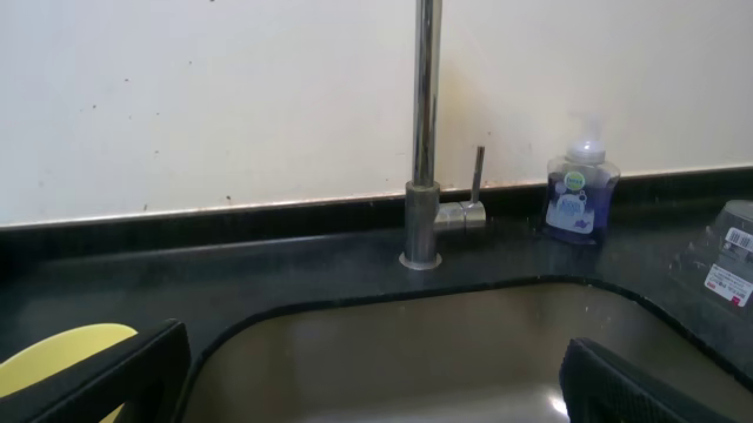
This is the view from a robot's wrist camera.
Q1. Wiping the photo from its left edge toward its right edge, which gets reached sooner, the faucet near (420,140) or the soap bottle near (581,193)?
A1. The faucet.

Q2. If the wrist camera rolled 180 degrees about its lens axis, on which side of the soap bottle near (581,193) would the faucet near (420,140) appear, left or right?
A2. Right.

